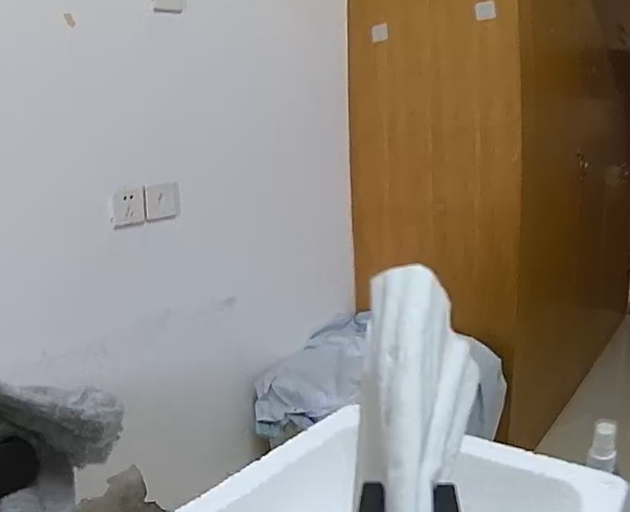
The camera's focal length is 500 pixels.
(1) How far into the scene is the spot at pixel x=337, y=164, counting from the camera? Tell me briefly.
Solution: 5.4 ft.
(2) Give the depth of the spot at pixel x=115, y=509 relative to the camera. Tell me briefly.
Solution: The camera is 3.5 ft from the spot at pixel x=115, y=509.
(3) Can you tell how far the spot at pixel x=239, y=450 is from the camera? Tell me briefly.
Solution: Estimated at 4.6 ft.
